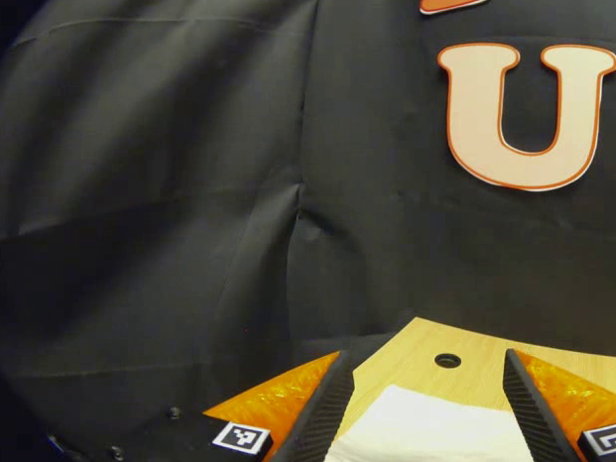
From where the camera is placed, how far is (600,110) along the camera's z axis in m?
0.306

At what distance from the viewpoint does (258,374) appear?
72.0 cm

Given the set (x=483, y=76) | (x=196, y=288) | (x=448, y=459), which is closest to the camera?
(x=448, y=459)

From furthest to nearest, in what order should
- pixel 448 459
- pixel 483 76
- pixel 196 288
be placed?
pixel 196 288 > pixel 483 76 > pixel 448 459

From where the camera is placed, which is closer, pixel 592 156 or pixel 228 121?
pixel 592 156

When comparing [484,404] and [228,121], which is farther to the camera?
[228,121]

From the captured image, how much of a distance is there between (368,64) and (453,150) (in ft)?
0.934

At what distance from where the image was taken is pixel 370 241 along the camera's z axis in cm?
69.4

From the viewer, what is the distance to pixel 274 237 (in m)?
0.698

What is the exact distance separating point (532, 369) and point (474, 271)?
0.539 m

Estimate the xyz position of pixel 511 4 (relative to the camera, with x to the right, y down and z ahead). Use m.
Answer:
(0.317, -0.497, 0.358)

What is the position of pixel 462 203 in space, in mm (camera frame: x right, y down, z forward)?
(295, -61, 554)

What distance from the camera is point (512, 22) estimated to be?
0.371 metres

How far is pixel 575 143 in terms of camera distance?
35.5 centimetres

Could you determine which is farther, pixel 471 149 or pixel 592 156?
pixel 471 149

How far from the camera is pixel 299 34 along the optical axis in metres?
0.601

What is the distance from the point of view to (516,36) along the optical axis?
1.235ft

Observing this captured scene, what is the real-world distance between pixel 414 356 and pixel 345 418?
9.00 inches

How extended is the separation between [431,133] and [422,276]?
0.361 meters

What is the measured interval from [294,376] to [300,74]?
0.682 meters

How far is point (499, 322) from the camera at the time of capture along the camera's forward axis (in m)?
0.567

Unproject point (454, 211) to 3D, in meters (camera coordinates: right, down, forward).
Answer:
(0.286, -0.044, 0.572)

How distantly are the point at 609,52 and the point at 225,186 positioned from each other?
0.763 metres
